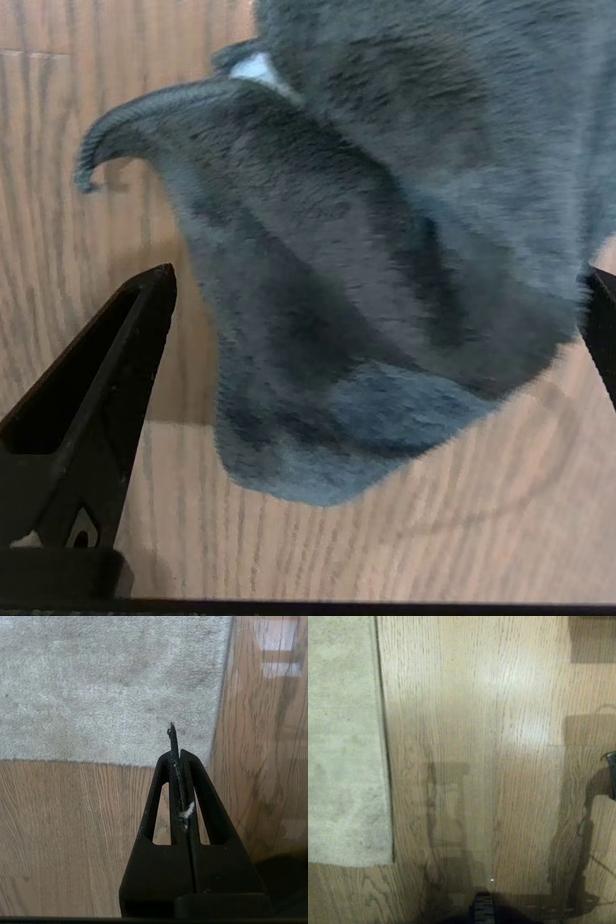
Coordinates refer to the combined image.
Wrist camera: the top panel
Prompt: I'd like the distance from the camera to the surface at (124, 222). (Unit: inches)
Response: 6.8 inches

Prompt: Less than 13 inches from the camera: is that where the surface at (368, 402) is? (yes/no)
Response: yes

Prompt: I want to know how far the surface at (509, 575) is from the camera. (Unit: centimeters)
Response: 24.2 centimeters

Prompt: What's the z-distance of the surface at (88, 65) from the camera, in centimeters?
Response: 15.3 centimeters

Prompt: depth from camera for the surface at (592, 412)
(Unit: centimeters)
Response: 20.3 centimeters

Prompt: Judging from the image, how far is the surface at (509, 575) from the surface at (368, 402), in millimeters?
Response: 143 millimeters

